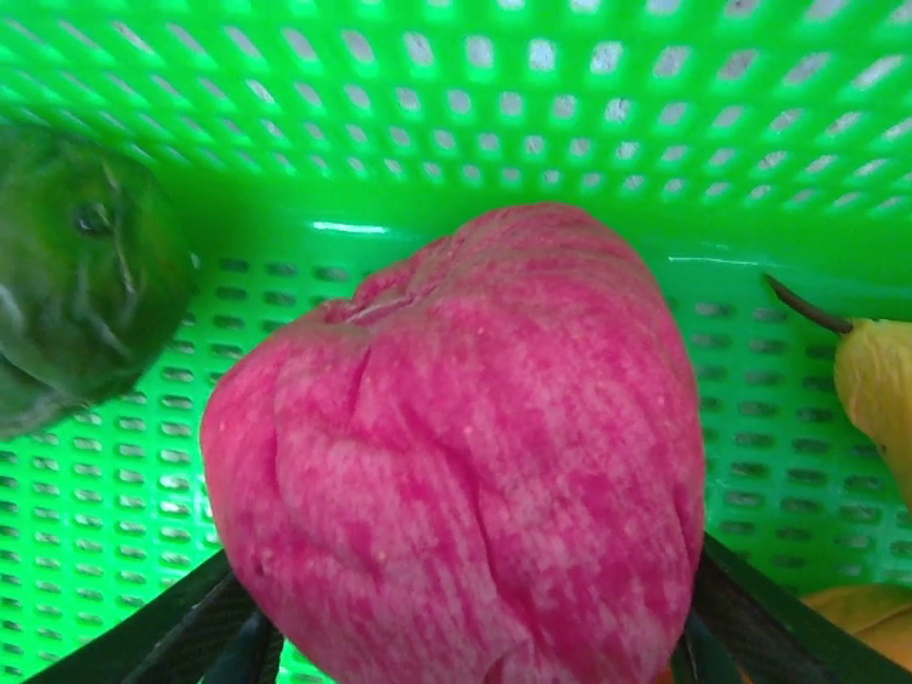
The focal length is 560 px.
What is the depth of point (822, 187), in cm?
9.2
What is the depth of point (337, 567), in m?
0.065
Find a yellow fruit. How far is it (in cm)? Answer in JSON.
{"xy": [877, 386], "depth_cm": 9.9}
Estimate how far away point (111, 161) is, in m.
0.091
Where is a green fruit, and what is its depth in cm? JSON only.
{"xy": [79, 278], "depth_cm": 8.4}
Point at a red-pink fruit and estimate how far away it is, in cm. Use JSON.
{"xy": [470, 456], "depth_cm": 6.7}
